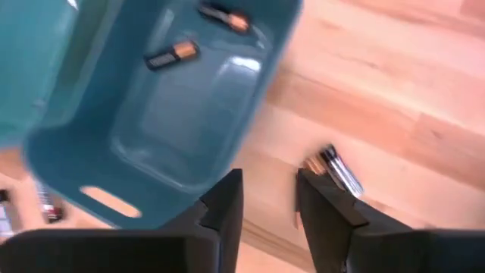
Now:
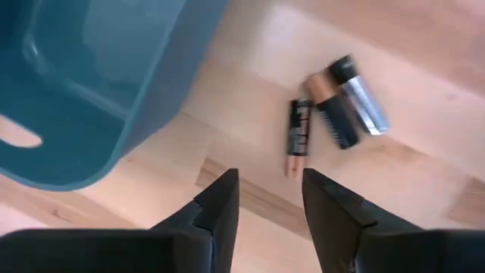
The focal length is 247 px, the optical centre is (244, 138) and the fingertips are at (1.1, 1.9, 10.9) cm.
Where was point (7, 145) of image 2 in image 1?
[120, 214]
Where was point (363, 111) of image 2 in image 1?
[345, 180]
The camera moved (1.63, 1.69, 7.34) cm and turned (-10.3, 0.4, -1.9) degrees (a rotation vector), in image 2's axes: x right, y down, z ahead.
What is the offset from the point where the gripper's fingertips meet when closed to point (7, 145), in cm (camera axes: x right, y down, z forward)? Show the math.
Match in image 1: (120, 214)
Lens distortion: small
Corrected for the turn = (120, 214) rotated by (10.3, -0.4, 1.9) degrees = (121, 164)
Shift in x = 121 - 7 = 114 px
Pixels from centre = 121 - 244 = -123 px
Depth = (focal length * move right - pixels from centre * move ahead) / shift = (247 * 1.63 - (-123) * 7.34) / 114 = (402.61 - (-902.82)) / 114 = 1305.43 / 114 = 11.5 cm
Right of the camera ≈ -11.2 cm
Down from the camera ≈ 0.3 cm
From the fingertips = (right, down, depth) - fingertips = (-11.2, 0.3, 11.5) - (1.1, 1.9, 10.9) = (-12.3, -1.6, 0.6) cm
Would the fingertips close on that exact spot? no
